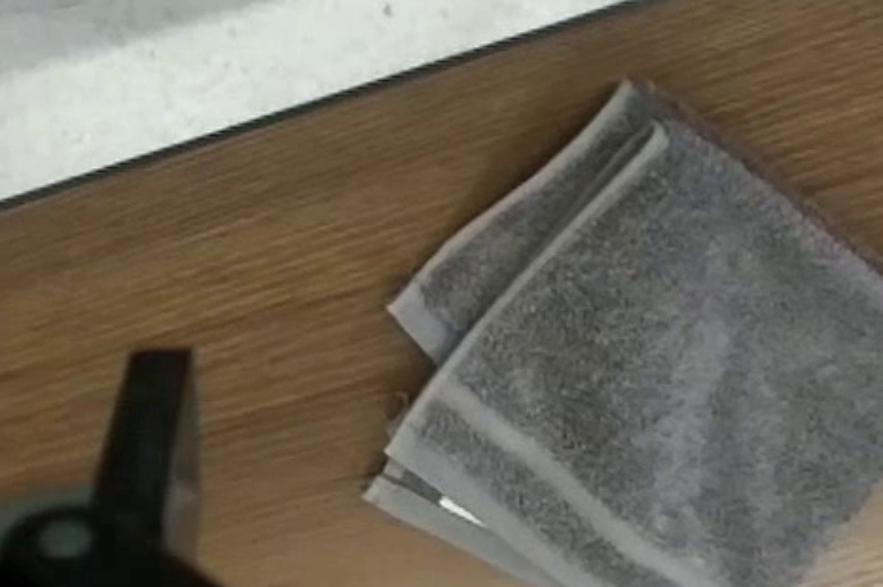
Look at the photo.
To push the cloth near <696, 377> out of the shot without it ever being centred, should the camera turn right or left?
left
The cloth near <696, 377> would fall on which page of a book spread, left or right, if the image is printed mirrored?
left
